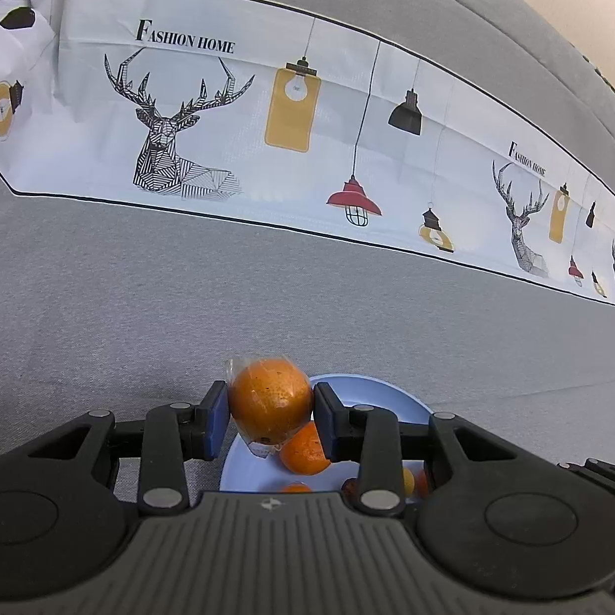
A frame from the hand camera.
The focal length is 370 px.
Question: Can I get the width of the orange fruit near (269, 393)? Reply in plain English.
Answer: Somewhere near 3.5 cm.

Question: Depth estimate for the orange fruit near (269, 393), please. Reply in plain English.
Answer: It's roughly 13.8 cm from the lens.

